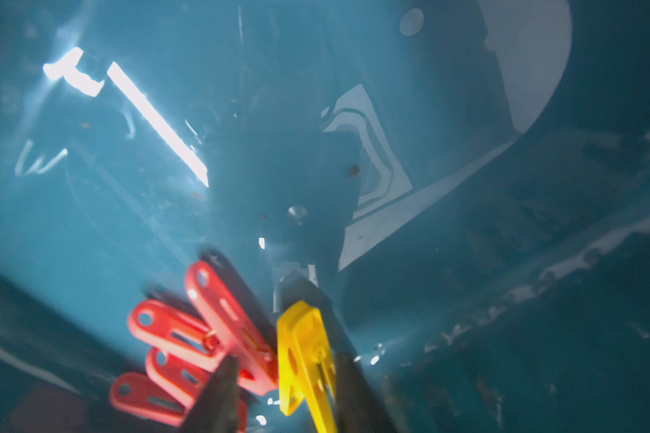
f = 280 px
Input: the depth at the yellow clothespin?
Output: Approximately 3.1 inches
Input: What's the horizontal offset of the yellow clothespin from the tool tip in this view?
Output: Right by 0.2 inches
